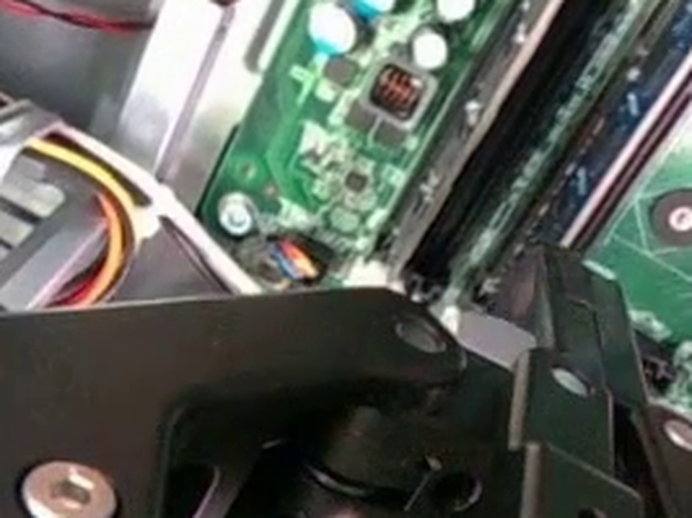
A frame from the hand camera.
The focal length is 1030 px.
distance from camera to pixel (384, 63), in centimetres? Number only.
18.1
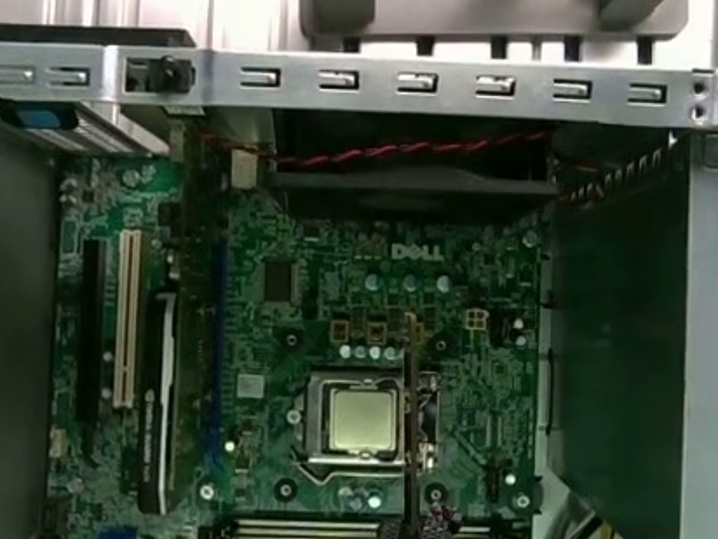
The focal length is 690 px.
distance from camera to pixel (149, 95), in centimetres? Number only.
19.5
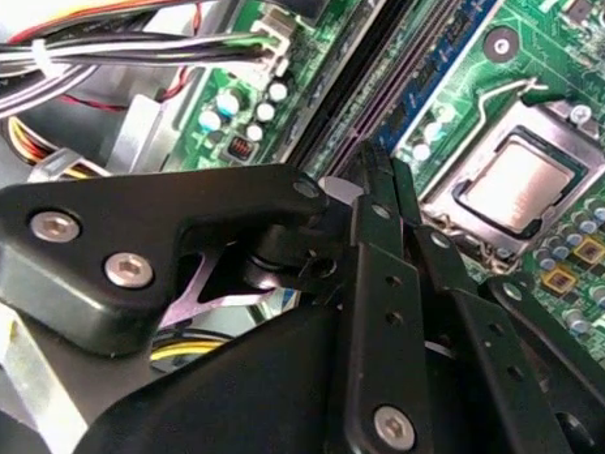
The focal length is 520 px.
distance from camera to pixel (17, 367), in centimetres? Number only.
7.8
